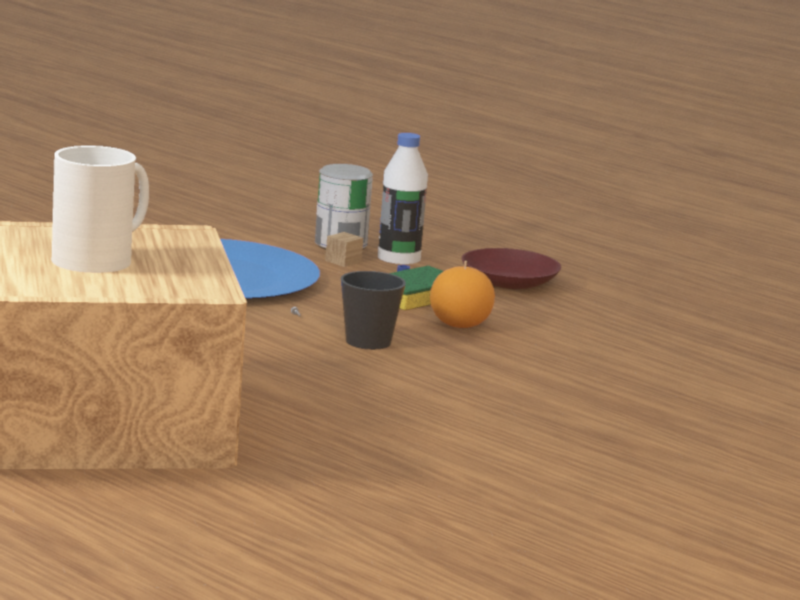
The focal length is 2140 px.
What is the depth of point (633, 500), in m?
2.196
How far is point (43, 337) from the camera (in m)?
2.110
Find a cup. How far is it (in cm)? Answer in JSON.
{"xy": [371, 307], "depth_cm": 255.8}
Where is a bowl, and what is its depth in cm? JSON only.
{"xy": [512, 267], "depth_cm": 293.6}
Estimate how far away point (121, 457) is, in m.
2.166
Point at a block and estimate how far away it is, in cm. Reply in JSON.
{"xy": [344, 249], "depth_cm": 289.8}
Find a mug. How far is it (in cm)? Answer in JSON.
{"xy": [96, 208], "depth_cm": 218.2}
